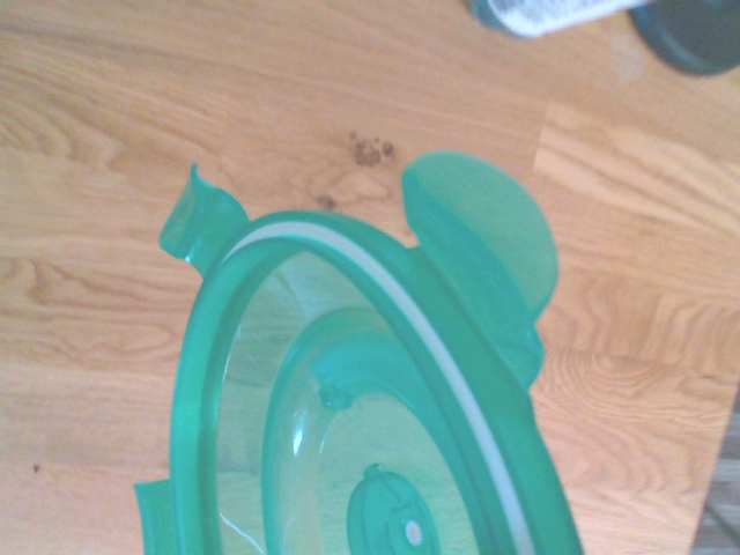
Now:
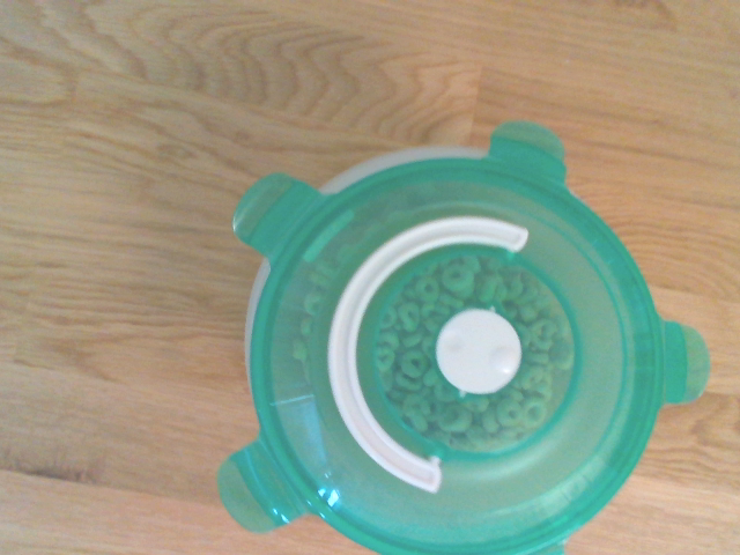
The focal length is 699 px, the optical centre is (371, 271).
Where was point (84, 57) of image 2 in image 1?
out of view
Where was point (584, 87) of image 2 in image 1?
out of view
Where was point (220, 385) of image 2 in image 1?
out of view
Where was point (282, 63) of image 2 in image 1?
out of view
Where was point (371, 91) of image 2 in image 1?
out of view
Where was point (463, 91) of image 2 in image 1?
out of view
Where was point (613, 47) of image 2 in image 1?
out of view
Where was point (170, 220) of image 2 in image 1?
out of view
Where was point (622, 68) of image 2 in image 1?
out of view
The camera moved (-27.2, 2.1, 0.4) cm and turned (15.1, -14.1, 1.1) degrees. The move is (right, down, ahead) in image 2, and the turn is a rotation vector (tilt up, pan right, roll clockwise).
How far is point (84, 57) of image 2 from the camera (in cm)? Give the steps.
Match in image 1: out of view, so can't triangulate
Depth by eye ≈ 34.9 cm
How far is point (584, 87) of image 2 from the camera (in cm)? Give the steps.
Match in image 1: out of view, so can't triangulate
Depth by eye ≈ 39.2 cm
